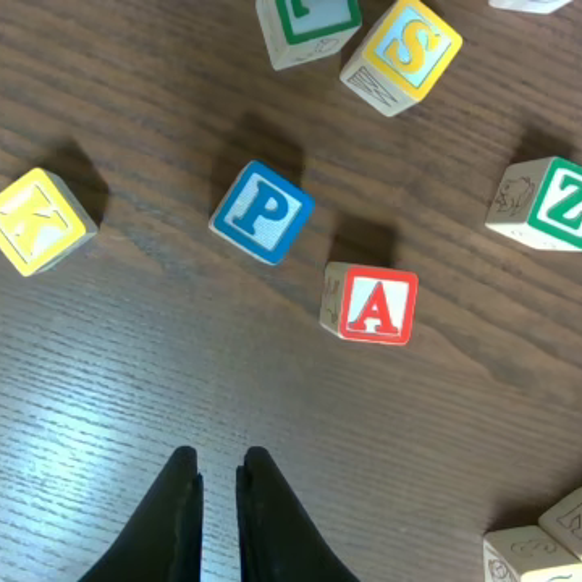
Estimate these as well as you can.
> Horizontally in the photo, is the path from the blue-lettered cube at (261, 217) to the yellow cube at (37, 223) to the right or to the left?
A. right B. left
B
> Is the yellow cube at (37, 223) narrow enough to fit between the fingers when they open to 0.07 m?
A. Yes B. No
A
